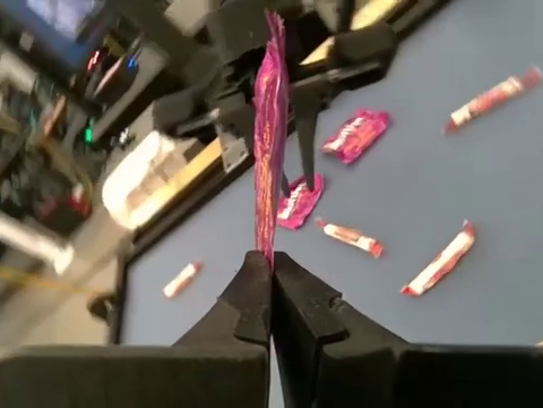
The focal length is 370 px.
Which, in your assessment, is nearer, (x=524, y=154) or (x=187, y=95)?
(x=187, y=95)

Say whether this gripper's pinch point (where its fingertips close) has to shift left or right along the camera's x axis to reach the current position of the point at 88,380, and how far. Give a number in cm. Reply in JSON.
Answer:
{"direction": "left", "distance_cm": 1.8}

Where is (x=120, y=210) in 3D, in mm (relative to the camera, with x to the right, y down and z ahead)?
(-754, 31, 1768)

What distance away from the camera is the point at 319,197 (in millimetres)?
469

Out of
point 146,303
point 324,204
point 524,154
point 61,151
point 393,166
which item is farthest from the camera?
point 61,151

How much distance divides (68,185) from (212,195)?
160.02 inches

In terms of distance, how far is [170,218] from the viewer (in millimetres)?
672

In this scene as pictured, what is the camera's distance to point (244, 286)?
78mm

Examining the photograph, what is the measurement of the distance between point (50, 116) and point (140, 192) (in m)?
3.271

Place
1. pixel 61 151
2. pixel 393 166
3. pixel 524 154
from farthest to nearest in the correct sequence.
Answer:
pixel 61 151 > pixel 393 166 > pixel 524 154

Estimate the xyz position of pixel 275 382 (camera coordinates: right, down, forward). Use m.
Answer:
(0.003, 0.176, 0.360)

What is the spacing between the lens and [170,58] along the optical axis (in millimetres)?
511

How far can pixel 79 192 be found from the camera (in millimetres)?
4009

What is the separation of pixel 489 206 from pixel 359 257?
0.402ft

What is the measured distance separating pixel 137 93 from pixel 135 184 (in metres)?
0.850

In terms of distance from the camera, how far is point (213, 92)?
285 millimetres

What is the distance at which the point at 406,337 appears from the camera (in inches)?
12.22

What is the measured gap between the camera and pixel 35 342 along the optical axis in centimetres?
299.0

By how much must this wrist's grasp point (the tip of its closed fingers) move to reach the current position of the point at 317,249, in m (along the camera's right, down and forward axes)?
(0.051, 0.032, 0.313)

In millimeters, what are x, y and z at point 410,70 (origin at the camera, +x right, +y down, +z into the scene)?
(180, -174, 497)

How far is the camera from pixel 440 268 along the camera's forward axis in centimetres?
31.8

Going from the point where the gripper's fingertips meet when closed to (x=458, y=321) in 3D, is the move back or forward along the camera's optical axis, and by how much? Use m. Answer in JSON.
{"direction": "forward", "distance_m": 0.184}

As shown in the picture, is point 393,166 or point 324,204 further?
point 324,204

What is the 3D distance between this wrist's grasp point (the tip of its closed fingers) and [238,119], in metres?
0.191

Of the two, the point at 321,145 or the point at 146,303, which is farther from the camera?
the point at 146,303

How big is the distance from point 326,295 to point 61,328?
3358 millimetres

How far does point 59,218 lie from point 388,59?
419.8cm
